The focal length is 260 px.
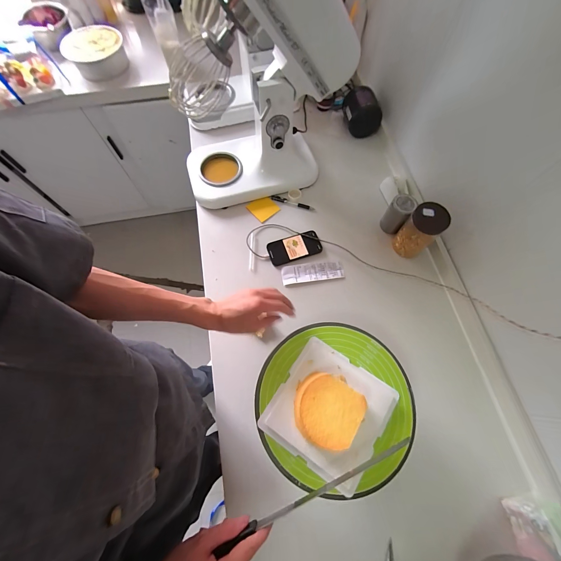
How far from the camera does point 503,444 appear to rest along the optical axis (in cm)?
58.8

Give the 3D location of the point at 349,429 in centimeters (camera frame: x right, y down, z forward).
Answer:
(10.8, 23.4, 41.6)

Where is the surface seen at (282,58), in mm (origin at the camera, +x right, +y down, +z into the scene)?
(3, -472, 564)

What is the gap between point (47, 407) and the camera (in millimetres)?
205

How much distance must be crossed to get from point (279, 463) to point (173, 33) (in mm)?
1307

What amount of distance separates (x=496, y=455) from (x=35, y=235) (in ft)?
2.967

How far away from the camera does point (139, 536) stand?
1.027 feet

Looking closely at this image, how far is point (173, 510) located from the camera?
1.235 feet

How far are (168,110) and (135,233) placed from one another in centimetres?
82.9

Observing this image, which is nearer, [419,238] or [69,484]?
[69,484]

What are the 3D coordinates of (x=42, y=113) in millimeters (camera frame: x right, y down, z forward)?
(-935, -658, 1041)

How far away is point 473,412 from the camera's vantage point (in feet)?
2.064

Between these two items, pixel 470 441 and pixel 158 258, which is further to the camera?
pixel 158 258

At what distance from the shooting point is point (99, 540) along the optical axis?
216 millimetres

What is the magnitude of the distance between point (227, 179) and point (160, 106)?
0.589 m

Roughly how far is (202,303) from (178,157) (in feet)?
3.636

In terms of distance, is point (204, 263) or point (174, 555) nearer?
point (174, 555)

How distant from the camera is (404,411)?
0.482 metres

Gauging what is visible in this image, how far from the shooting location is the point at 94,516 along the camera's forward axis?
0.711 feet

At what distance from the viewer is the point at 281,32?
19.44 inches

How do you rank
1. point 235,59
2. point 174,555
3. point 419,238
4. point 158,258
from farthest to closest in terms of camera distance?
point 158,258, point 235,59, point 419,238, point 174,555

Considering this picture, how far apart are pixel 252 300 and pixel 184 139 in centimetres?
108.2

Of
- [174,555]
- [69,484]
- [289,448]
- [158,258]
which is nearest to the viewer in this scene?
[69,484]
